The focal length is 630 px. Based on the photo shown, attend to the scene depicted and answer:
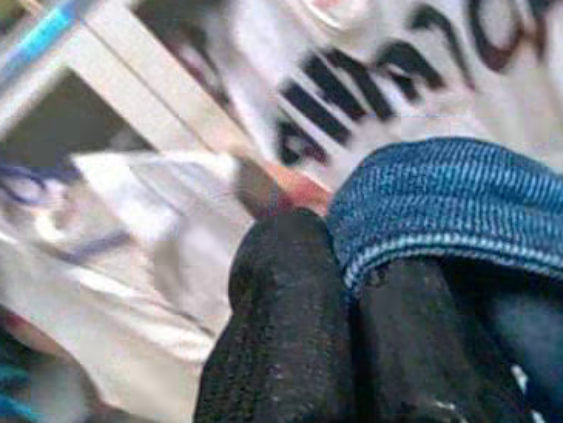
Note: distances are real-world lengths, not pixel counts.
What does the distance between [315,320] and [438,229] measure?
2.0cm

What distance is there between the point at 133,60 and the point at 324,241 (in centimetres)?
82.3

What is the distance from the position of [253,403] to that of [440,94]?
570mm

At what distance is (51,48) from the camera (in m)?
0.81

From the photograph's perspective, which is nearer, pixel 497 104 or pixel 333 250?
pixel 333 250

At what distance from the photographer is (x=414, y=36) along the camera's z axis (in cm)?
56.8

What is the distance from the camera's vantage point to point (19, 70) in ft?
2.67

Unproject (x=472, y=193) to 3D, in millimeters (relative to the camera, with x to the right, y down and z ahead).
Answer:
(25, -2, 81)

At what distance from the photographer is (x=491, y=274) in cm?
8.9

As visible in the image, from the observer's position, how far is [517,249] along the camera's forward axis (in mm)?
79

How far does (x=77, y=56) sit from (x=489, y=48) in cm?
53.2

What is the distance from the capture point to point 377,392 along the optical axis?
0.197 ft

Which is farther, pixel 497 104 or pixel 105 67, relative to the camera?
pixel 105 67

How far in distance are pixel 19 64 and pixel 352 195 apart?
82.9cm

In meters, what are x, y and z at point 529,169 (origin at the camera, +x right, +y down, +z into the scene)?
(0.035, -0.006, 0.087)

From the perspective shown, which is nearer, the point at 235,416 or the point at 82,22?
the point at 235,416

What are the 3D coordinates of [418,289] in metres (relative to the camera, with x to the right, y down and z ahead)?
(0.015, 0.009, 0.069)

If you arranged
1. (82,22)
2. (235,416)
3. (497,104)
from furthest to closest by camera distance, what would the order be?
(82,22) → (497,104) → (235,416)

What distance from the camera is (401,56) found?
58.7cm

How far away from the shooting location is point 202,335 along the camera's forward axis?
24.44 inches

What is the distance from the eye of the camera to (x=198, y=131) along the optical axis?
0.91 metres

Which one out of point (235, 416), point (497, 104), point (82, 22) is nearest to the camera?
point (235, 416)
